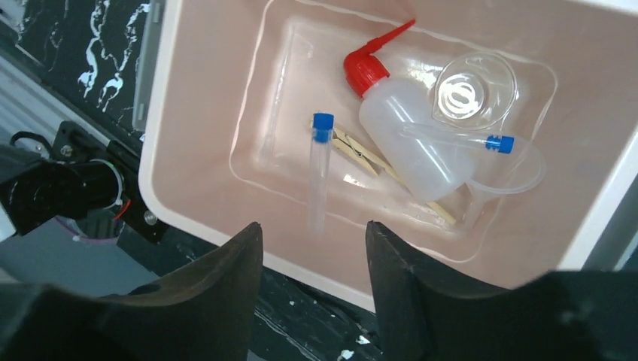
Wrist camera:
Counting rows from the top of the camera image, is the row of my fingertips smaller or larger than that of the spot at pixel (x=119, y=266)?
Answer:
smaller
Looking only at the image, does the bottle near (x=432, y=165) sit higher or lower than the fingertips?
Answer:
higher
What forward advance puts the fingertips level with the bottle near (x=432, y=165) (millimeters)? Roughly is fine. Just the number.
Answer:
102
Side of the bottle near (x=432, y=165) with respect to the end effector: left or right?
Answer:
right
